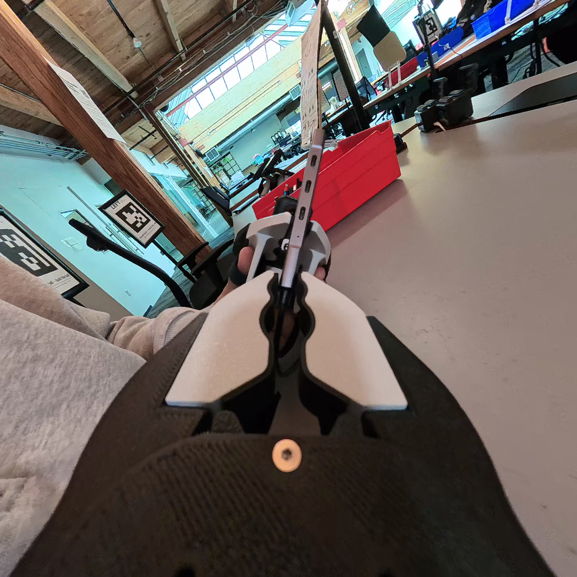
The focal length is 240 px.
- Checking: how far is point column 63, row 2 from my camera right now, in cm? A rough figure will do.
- Around 284 centimetres
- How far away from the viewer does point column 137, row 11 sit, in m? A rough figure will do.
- Around 3.58 metres
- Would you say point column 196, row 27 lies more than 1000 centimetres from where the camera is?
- No
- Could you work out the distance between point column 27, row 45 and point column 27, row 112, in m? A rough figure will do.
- Around 3.46 metres
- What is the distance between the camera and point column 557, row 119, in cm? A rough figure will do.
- Around 33 centimetres
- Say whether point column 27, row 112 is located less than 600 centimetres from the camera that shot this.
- Yes
